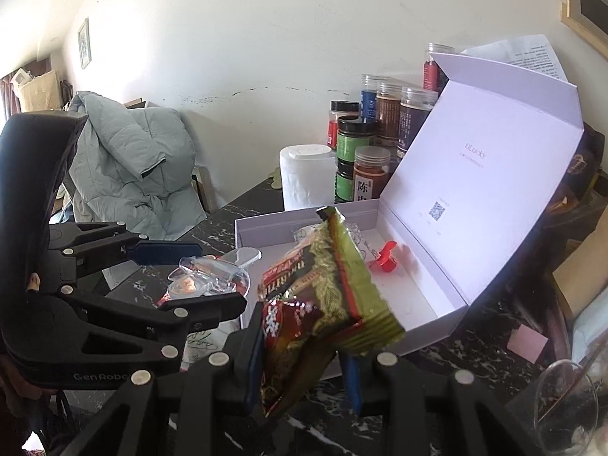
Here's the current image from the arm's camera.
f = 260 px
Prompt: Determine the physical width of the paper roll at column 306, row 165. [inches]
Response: 3.2 inches

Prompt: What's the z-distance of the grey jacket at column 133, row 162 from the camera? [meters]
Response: 0.668 meters

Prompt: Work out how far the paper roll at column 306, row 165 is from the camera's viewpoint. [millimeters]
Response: 352 millimeters

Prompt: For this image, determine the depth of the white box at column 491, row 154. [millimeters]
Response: 224 millimeters

